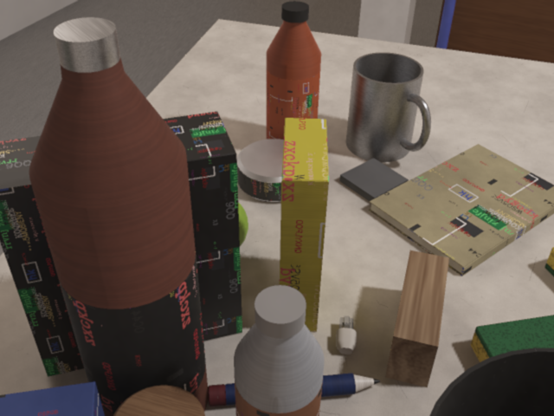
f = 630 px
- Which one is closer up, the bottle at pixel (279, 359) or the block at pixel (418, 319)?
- The bottle is nearer.
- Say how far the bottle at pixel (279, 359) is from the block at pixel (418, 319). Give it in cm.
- Around 17.7 cm, point to point.
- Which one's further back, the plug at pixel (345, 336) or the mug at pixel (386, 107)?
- The farther one is the mug.
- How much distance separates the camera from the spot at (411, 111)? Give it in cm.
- Roughly 74.1 cm from the viewpoint.
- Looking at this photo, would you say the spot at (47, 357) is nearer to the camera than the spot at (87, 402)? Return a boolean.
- False
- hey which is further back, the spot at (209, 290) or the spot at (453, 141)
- The spot at (453, 141) lies farther out.
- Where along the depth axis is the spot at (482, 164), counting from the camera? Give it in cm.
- It's about 75.1 cm away.
